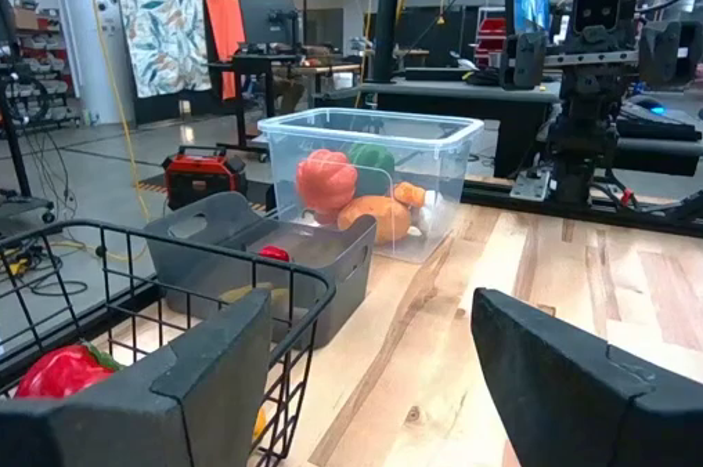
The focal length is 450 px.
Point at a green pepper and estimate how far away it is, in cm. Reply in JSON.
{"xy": [371, 156], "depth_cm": 49.7}
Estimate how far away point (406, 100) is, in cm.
109.4
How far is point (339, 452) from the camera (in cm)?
28.4
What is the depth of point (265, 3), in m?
4.002
